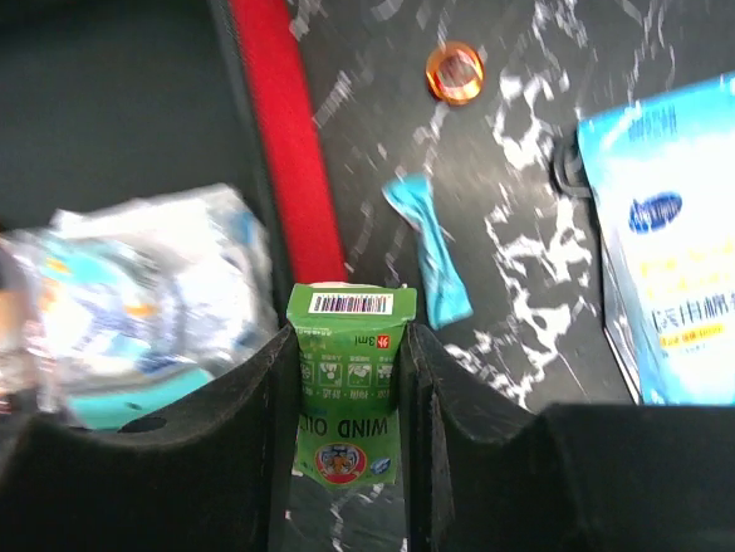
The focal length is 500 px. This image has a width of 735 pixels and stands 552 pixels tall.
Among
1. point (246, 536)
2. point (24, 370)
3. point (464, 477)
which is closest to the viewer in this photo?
point (464, 477)

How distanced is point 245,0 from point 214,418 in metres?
0.152

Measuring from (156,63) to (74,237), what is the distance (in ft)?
0.304

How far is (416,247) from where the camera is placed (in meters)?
0.242

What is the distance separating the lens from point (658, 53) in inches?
8.53

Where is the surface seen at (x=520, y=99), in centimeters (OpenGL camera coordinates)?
(7.1, 8.2, -22.7)

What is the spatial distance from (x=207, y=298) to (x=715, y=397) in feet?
0.750

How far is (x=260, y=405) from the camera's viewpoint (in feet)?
0.279

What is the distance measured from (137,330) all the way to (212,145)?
0.097m

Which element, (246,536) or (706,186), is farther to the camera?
(706,186)

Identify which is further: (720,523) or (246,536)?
(246,536)

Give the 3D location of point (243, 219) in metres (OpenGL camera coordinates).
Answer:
(-0.054, 0.025, -0.218)

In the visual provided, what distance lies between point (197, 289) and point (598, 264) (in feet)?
0.601

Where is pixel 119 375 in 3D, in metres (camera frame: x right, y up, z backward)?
(-0.103, -0.041, -0.206)

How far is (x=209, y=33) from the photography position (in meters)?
0.237

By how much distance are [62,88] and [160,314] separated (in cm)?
13.9

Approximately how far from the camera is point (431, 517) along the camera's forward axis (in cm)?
7.5

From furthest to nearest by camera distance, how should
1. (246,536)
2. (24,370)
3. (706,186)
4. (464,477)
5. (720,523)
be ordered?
1. (24,370)
2. (706,186)
3. (246,536)
4. (464,477)
5. (720,523)

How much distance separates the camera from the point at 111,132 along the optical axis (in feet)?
0.816

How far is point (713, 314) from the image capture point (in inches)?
8.35

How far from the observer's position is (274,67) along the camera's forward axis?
18.8 centimetres

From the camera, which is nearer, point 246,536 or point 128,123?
point 246,536

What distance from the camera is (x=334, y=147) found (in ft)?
0.794
